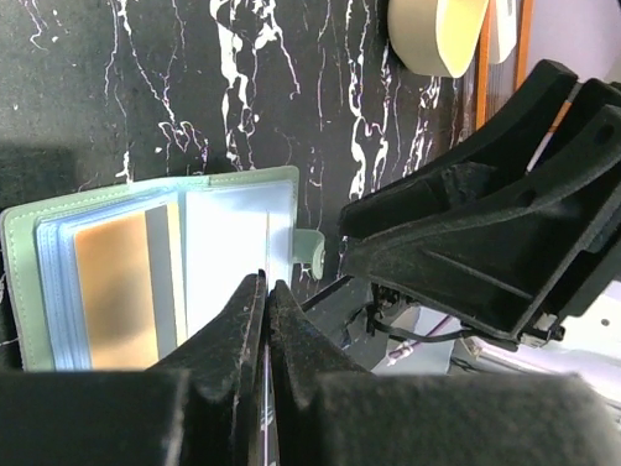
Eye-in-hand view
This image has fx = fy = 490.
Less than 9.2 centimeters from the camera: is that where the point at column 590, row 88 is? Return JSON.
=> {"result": false}
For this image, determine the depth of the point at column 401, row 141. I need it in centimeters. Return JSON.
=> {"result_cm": 45.3}
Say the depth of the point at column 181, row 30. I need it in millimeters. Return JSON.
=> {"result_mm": 216}
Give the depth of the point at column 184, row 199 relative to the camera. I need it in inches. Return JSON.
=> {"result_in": 9.1}
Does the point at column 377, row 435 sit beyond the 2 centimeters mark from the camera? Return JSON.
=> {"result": true}
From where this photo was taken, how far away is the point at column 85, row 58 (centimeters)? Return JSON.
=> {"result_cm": 18.2}
